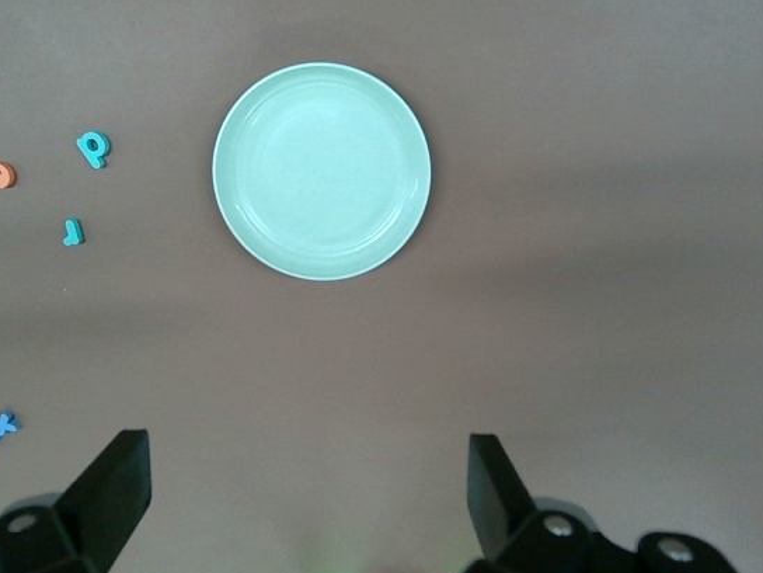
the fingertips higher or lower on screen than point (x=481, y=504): Higher.
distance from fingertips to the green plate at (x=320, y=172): 37 centimetres.
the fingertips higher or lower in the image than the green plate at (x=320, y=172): Lower.
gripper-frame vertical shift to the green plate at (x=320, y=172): Up by 9 centimetres.
